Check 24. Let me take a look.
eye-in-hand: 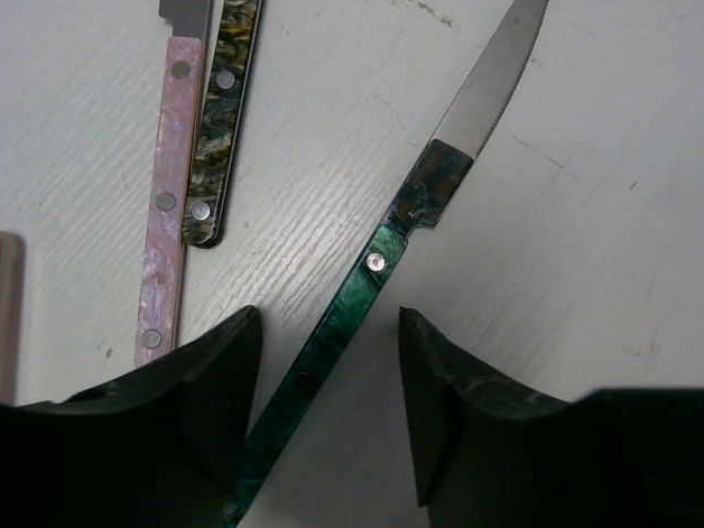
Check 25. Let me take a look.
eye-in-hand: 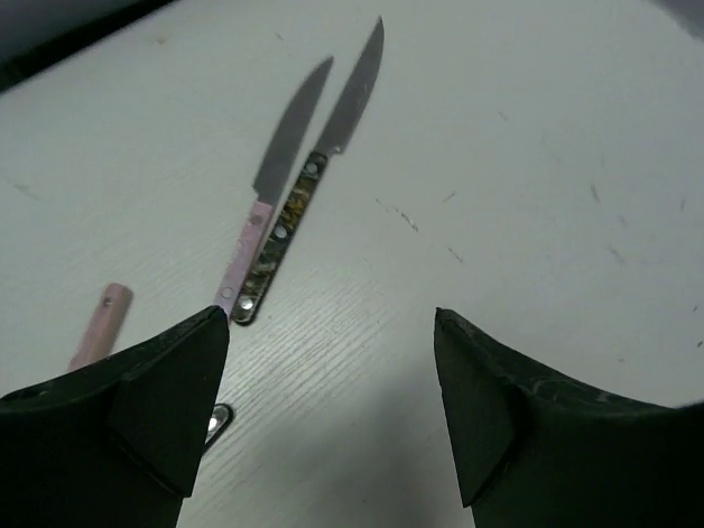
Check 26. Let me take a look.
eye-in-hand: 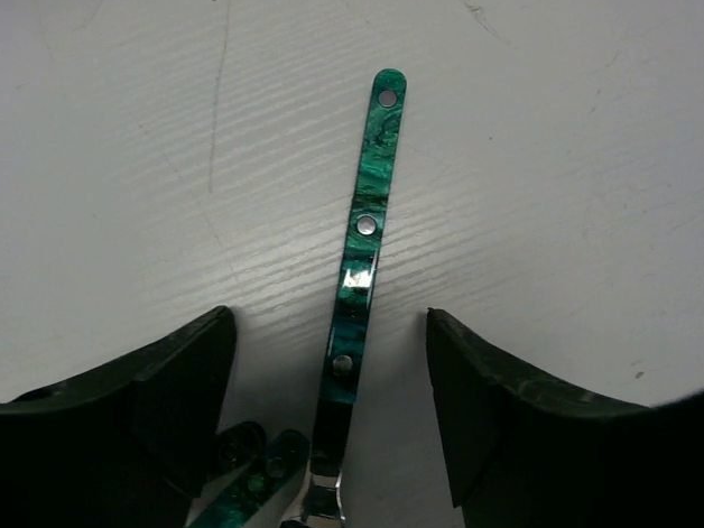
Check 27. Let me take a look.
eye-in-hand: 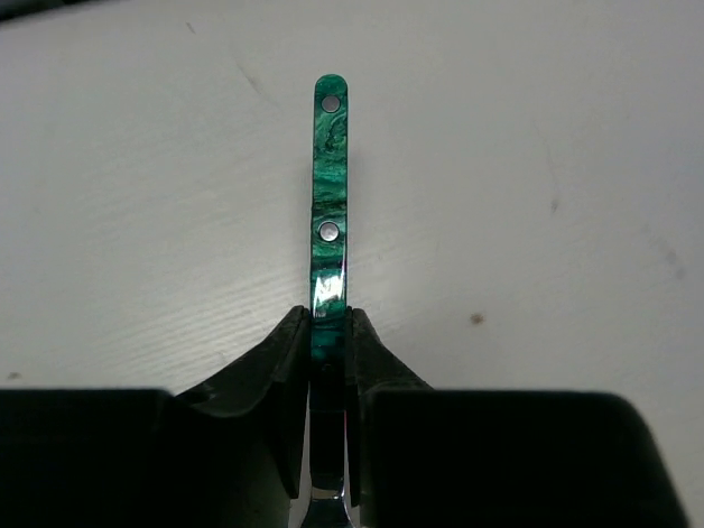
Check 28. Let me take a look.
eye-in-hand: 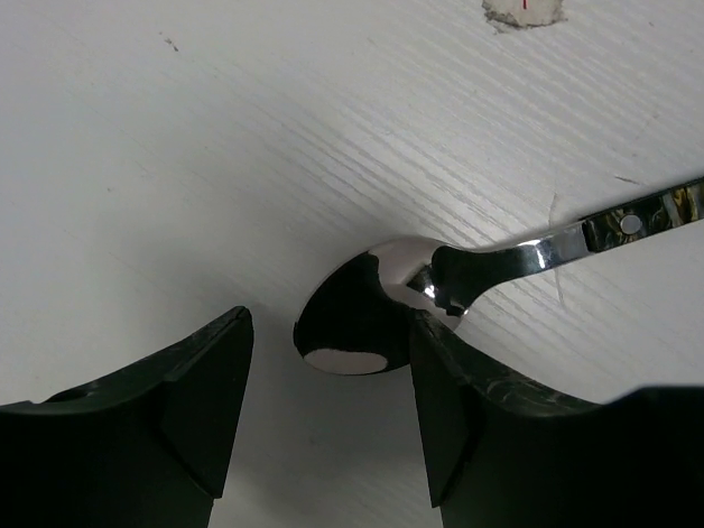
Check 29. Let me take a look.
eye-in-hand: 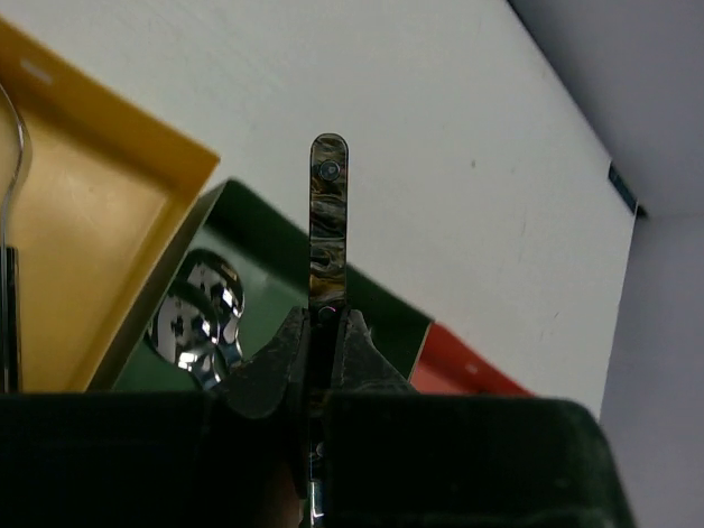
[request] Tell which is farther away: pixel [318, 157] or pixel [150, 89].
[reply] pixel [150, 89]
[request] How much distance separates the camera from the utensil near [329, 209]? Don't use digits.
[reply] six inches
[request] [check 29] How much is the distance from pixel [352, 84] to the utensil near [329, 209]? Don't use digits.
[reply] eleven inches
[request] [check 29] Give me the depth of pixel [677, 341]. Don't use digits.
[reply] twenty-six inches
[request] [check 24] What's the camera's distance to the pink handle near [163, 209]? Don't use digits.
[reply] six inches
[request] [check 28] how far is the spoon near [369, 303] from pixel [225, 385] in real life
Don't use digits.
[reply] two inches
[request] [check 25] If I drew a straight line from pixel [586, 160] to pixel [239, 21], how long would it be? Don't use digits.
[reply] ten inches
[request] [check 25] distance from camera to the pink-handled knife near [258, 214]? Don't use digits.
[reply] ten inches
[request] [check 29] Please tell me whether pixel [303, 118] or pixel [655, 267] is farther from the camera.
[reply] pixel [655, 267]
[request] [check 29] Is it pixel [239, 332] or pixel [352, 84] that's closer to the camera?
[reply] pixel [239, 332]
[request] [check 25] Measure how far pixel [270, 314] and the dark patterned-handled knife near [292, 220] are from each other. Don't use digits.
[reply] two inches
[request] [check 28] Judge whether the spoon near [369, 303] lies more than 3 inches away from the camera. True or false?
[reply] true
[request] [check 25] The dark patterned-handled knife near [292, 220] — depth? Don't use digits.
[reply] ten inches
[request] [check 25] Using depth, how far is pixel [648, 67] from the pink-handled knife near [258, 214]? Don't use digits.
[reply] twelve inches
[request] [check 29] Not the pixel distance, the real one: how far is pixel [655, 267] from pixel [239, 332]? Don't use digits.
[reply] twenty-nine inches
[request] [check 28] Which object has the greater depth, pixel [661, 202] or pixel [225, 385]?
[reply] pixel [661, 202]
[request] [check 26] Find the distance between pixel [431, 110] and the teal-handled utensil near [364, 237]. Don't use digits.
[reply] two inches
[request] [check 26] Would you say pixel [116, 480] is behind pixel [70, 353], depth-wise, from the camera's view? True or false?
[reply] false
